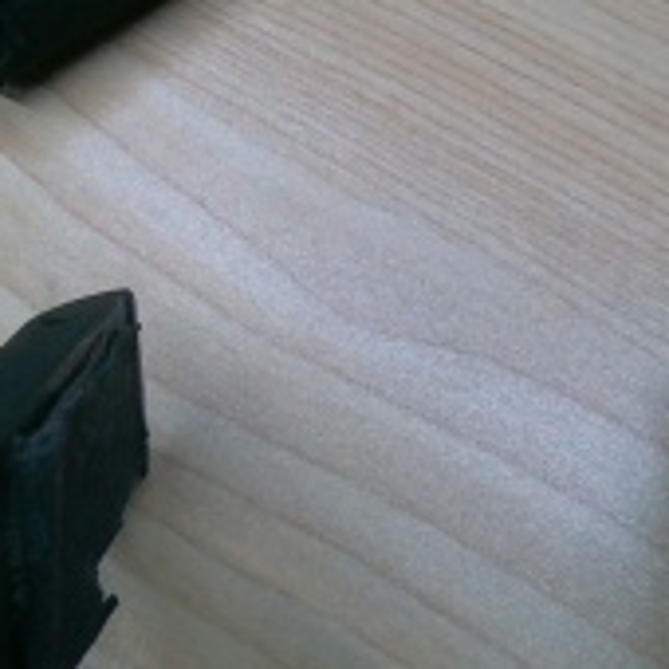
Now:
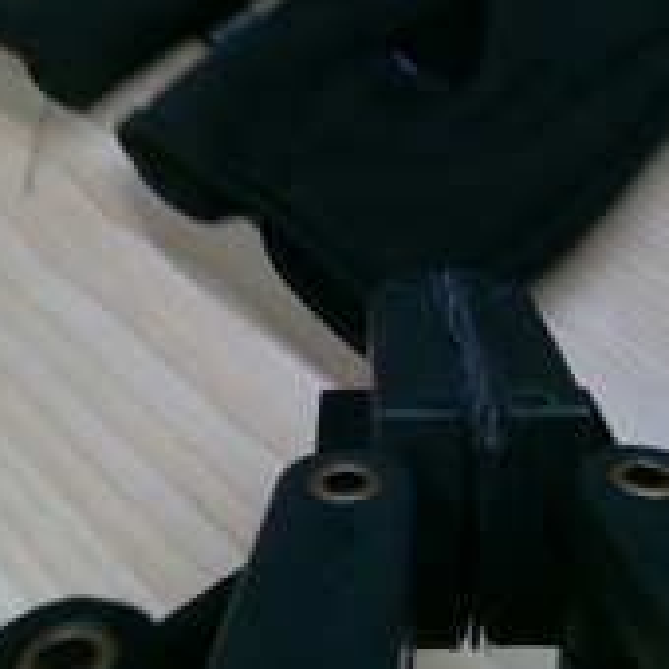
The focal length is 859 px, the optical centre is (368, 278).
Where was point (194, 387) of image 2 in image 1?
out of view
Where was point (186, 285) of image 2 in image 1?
out of view
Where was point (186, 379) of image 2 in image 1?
out of view
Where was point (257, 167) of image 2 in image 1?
out of view
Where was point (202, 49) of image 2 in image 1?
out of view
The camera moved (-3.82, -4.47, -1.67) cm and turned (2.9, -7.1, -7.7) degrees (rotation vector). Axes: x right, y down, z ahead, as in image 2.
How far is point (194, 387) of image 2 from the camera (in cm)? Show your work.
Match in image 1: out of view, so can't triangulate
Estimated depth ≈ 15.7 cm
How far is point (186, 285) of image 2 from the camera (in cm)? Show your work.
Match in image 1: out of view, so can't triangulate
Estimated depth ≈ 16.9 cm
